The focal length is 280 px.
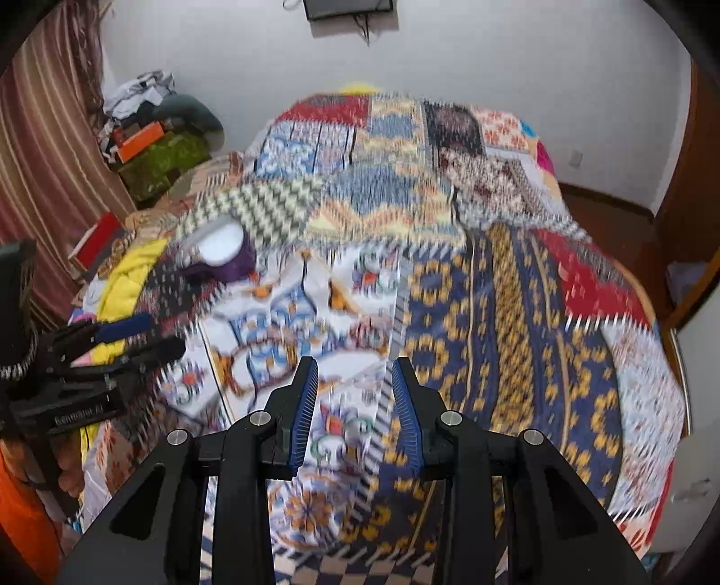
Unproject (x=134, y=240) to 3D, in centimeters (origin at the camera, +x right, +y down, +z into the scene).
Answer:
(-71.6, -18.7, 70.0)

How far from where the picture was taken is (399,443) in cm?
17.6

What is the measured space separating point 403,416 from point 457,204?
35.6cm

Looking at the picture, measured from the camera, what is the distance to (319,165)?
552 millimetres

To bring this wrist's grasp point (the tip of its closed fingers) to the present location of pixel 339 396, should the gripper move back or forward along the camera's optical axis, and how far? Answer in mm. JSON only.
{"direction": "forward", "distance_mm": 73}

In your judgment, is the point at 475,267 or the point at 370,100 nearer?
the point at 475,267

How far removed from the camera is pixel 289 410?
0.268 feet

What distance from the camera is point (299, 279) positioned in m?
0.27

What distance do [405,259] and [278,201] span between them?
19.0 cm

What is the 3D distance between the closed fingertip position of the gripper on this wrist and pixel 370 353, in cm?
9.8

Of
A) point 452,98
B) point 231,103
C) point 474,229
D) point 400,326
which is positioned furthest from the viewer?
point 231,103

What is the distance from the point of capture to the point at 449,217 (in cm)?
32.3

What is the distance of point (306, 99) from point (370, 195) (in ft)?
1.87

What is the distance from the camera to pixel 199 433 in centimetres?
18.1

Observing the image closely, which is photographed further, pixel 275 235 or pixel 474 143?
pixel 474 143

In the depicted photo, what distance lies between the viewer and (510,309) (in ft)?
0.64

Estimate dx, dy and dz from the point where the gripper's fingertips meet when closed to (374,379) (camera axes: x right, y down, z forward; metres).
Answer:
(0.017, 0.027, 0.081)

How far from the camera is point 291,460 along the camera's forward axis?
0.207 ft

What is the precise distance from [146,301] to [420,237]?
0.36 m

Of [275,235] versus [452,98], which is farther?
[452,98]

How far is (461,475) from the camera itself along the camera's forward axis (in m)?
0.05

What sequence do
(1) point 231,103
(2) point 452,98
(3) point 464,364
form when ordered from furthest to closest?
(1) point 231,103
(2) point 452,98
(3) point 464,364

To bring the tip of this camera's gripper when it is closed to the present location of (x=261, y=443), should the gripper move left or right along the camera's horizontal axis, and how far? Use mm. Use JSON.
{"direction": "left", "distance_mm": 26}

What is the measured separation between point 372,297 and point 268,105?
1529mm

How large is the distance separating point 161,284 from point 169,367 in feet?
0.50

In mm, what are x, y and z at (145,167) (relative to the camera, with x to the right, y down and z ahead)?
(-1139, -722, 1098)

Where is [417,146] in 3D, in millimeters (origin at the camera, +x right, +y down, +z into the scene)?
(145, -327, 529)
